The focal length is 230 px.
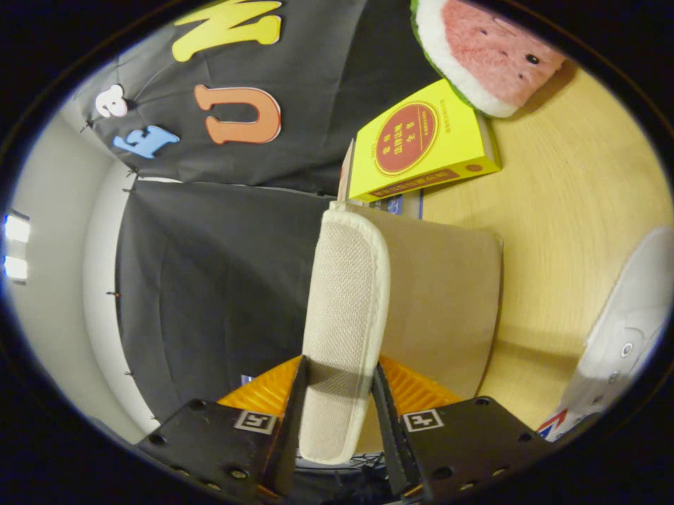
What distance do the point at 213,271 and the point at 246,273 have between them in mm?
164

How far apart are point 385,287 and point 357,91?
541 mm

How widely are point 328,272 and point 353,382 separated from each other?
0.248 ft

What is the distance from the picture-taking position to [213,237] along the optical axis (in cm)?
93.8

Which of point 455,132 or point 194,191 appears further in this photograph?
point 194,191

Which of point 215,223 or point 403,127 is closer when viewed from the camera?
point 403,127

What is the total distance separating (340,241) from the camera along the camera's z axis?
125 mm

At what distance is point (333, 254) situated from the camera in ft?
0.411

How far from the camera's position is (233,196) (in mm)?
966

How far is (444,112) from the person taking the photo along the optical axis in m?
0.197

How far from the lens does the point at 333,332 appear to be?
0.118 m

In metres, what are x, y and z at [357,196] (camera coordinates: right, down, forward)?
(0.034, -0.109, 0.369)

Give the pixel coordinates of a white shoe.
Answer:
[626,330]

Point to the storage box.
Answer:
(444, 294)

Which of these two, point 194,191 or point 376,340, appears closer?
point 376,340

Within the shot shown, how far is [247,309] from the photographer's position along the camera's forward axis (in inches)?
35.95

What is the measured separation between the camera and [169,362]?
825 mm

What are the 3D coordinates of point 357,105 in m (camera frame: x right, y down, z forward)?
(0.046, -0.428, 0.453)

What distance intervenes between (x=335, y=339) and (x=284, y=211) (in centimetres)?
92.9
